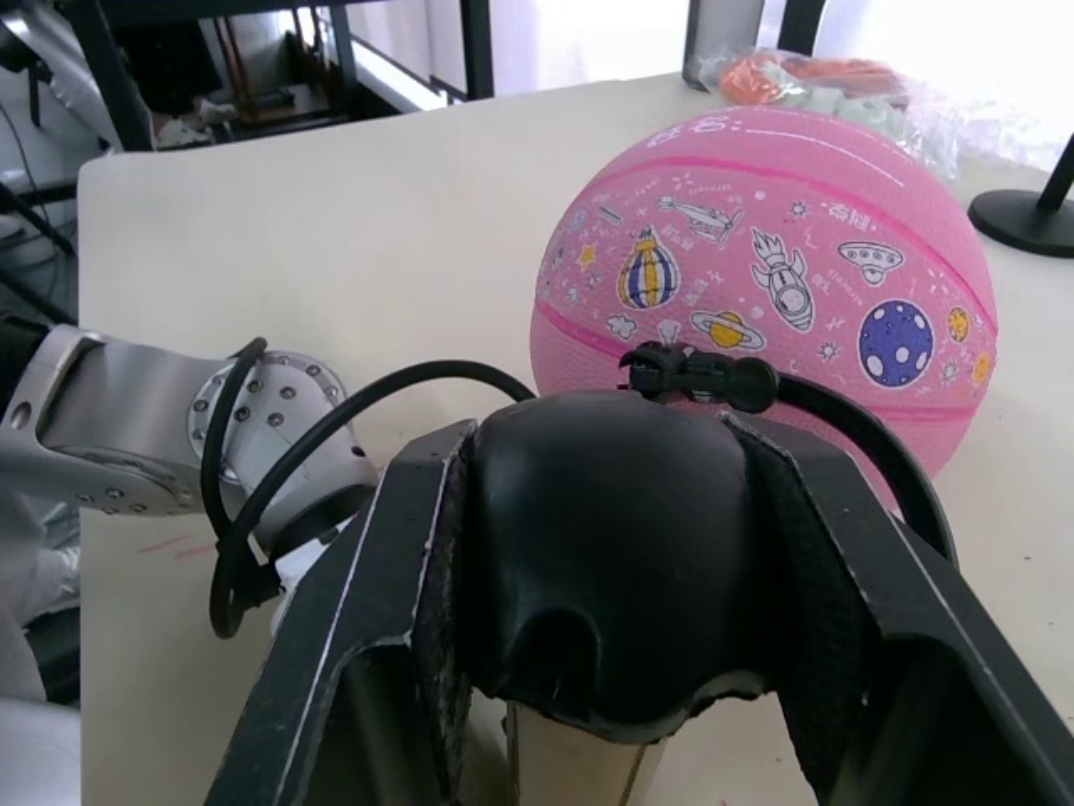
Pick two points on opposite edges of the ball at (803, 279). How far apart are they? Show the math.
Physical size ≈ 16.1 cm
Edges: (556, 228), (995, 319)
Apparent size = √((995 - 556)² + (319 - 228)²) = 448 px
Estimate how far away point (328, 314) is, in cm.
43.5
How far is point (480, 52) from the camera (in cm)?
146.6
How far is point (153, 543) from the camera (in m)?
0.298
